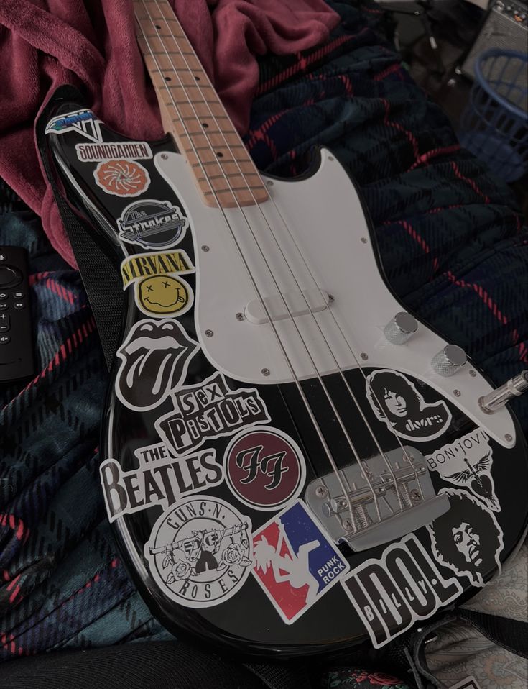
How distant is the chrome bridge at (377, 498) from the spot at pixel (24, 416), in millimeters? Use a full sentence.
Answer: Measured point to point, the spot at pixel (24, 416) and the chrome bridge at (377, 498) are 289 mm apart.
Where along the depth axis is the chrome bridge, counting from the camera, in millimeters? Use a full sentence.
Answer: In camera coordinates, the chrome bridge has a depth of 467 mm.
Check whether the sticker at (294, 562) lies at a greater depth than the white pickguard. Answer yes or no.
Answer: no
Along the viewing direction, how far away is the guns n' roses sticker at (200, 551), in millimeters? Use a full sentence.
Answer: The guns n' roses sticker at (200, 551) has a depth from the camera of 434 mm.
